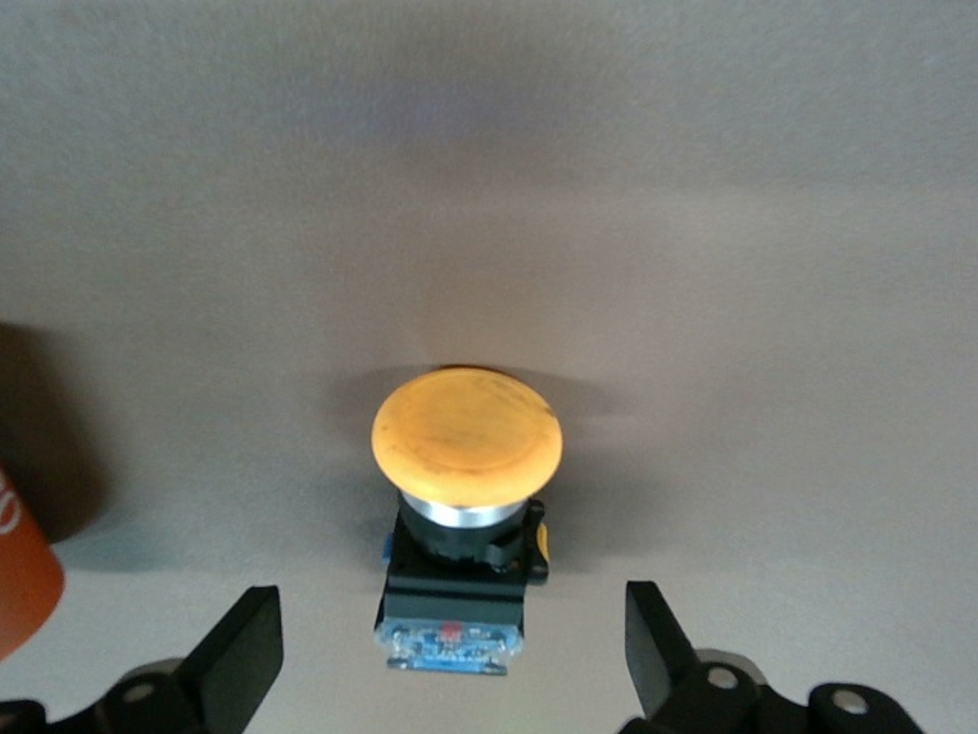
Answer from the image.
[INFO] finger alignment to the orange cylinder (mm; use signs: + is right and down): [-107, -12]
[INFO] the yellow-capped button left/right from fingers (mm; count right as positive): +5
